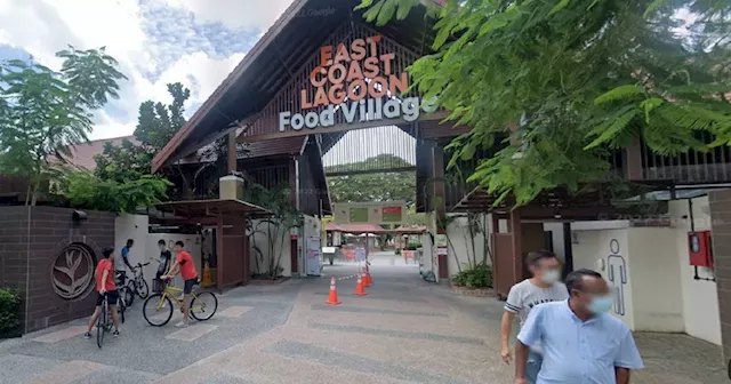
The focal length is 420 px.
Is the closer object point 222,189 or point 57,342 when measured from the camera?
point 57,342

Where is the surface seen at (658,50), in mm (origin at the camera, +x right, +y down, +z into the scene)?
(2141, -1031, 3076)

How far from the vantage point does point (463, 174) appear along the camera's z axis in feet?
48.4

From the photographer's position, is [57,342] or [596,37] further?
[57,342]

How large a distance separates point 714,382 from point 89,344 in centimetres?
869

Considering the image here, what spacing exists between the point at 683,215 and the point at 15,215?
11.7m

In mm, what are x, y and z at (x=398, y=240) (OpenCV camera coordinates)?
(3545, 5287, 45844)

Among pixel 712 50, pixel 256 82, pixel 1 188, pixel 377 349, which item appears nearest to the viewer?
pixel 712 50

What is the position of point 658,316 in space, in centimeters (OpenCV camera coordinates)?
(482, 204, 692)

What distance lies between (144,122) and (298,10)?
8.46 meters

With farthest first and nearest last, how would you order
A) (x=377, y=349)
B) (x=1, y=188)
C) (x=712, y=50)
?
1. (x=1, y=188)
2. (x=377, y=349)
3. (x=712, y=50)

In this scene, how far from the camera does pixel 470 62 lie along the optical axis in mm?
3270

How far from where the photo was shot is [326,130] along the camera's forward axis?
42.6 ft

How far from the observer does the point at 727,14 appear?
2.79 m

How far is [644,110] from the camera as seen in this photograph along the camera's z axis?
8.10 feet

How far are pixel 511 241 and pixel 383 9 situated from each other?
7.92 metres

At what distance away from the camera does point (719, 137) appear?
2518 millimetres

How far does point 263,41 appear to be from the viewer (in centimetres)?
1289

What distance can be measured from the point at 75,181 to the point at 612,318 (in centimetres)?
1029

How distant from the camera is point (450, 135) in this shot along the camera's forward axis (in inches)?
594

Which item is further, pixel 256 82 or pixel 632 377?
pixel 256 82

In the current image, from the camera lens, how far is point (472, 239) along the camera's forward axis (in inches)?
549

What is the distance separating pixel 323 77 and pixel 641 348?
35.5 feet
